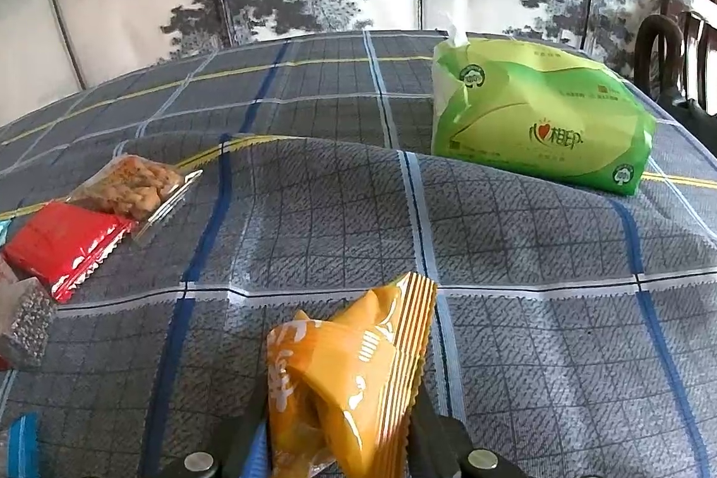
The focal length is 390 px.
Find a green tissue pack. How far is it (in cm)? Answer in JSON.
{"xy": [535, 108], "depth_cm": 17.1}
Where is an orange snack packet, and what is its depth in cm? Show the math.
Pixel: (345, 377)
Edge pixels: (268, 373), (415, 397)
Span in the image = sqrt((415 - 268)**2 + (397 - 373)**2) = 149 px
Physical span ~ 3.8 cm
Distance from the camera = focal length * physical span / span in the image = 390 * 3.8 / 149 = 9.9 cm
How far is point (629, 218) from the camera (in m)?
0.149
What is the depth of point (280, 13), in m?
0.766
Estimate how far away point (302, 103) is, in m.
0.285
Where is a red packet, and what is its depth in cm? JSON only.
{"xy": [64, 240], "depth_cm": 18.3}
